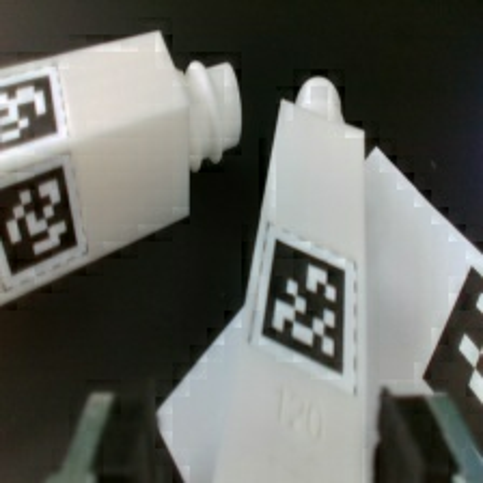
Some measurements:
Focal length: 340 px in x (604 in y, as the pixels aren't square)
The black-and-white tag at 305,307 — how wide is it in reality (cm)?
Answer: approx. 2.5 centimeters
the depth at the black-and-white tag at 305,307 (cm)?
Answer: approx. 8.7 centimeters
